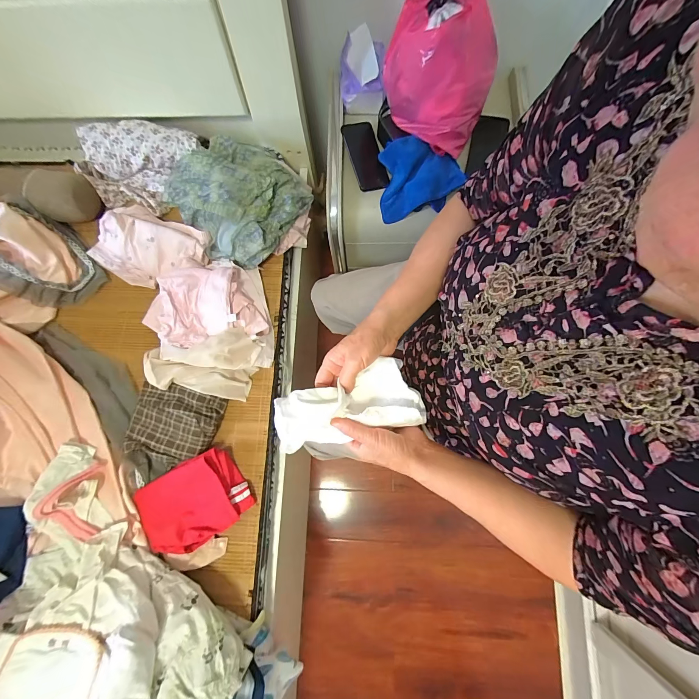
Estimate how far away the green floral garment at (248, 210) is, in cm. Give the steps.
Edges: (191, 151), (274, 252)
Real size: about 30.2 cm
Size in pixels = sqrt((274 - 191)^2 + (252 - 151)^2) = 131 px
Focal length: about 300 px
Depth = focal length * real size / size in pixels = 300 * 30.2 / 131 = 69.2 cm
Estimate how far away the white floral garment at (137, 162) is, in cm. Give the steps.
Edges: (80, 144), (201, 144)
Real size: about 29.1 cm
Size in pixels = 201 - 80 = 121 px
Depth = focal length * real size / size in pixels = 300 * 29.1 / 121 = 72.1 cm
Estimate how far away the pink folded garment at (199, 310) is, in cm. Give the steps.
Edges: (143, 319), (259, 299)
Real size: about 26.4 cm
Size in pixels = sqrt((259 - 143)^2 + (319 - 299)^2) = 118 px
Depth = focal length * real size / size in pixels = 300 * 26.4 / 118 = 67.1 cm
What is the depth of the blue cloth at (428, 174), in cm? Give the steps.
Edges: (390, 178), (467, 178)
Real size: about 17.6 cm
Size in pixels = 467 - 390 = 77 px
Depth = focal length * real size / size in pixels = 300 * 17.6 / 77 = 68.6 cm
